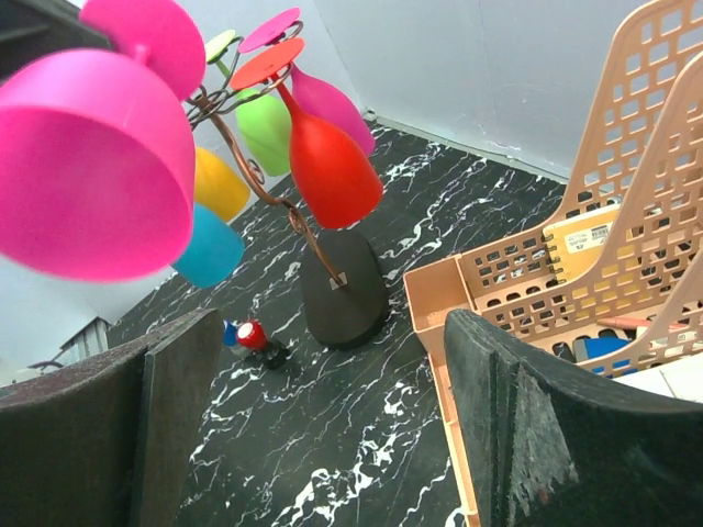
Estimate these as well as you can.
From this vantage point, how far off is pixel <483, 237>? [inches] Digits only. 23.6
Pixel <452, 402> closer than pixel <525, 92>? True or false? true
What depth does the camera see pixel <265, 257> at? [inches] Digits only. 30.9
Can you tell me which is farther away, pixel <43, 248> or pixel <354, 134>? pixel <354, 134>
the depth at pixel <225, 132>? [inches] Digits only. 17.8
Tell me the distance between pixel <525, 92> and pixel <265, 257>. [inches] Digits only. 19.5
